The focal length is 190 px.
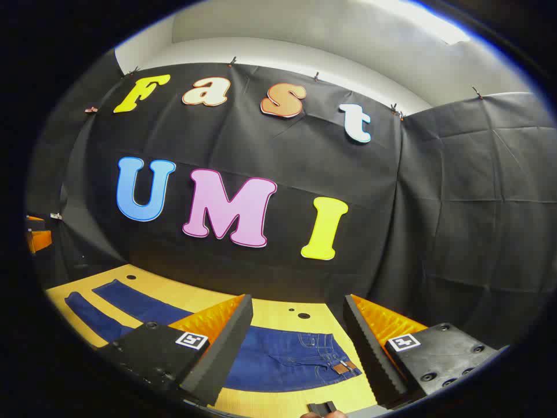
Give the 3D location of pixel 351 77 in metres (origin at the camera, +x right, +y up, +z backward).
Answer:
(0.607, 1.350, -1.166)

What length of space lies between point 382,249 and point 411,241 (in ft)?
0.536

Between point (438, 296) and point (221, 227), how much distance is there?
3.202 feet

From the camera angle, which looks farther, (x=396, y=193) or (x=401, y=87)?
(x=401, y=87)

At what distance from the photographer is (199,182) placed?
0.716 metres

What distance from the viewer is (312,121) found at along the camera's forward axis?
0.781m

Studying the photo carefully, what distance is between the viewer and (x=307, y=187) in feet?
2.511

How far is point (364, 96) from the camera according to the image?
2.831 ft

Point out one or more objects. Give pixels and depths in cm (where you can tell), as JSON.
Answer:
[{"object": "legs", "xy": [123, 307]}, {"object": "table", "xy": [273, 313], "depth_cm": 66.5}]

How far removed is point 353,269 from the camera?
810 mm

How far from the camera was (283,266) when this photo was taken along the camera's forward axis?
779 millimetres

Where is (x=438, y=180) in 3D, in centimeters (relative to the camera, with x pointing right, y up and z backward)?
(73.1, 16.0, -61.1)

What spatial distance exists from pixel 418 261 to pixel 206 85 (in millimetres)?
1464

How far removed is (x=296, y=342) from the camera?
18.00 inches

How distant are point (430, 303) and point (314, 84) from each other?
1394 mm

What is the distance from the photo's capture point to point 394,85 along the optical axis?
1.244 metres

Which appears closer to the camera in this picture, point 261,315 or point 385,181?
point 261,315
